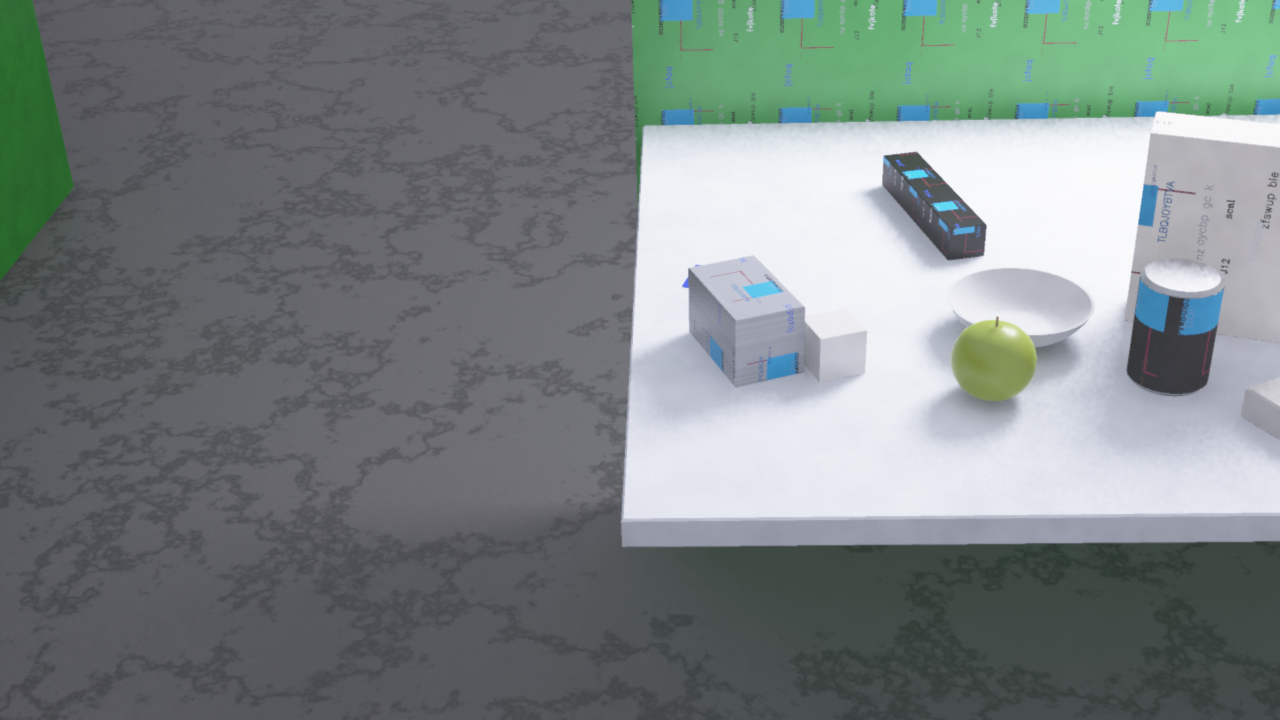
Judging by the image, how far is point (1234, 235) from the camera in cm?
154.5

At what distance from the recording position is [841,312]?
1561mm

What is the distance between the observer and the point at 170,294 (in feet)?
10.019

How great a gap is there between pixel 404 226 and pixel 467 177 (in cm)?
26.0

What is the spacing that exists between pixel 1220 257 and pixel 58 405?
1929mm

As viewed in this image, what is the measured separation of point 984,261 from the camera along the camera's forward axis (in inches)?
68.91

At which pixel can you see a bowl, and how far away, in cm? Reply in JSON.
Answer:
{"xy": [1023, 301], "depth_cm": 165.1}

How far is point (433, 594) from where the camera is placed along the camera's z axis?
7.387 feet

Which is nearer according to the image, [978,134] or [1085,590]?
[978,134]

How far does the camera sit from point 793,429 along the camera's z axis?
4.832 ft

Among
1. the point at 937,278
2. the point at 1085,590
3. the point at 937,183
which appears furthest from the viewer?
the point at 1085,590

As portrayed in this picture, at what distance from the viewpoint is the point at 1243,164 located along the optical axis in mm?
1510

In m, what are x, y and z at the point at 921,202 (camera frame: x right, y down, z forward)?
(0.314, -0.176, 1.807)

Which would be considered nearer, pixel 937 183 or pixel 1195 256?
pixel 1195 256

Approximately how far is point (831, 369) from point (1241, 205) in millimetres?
416

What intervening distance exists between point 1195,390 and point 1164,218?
0.578 ft

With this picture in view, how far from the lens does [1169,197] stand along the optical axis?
1.551 m

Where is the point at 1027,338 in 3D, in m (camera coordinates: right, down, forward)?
(0.354, -0.020, 1.481)
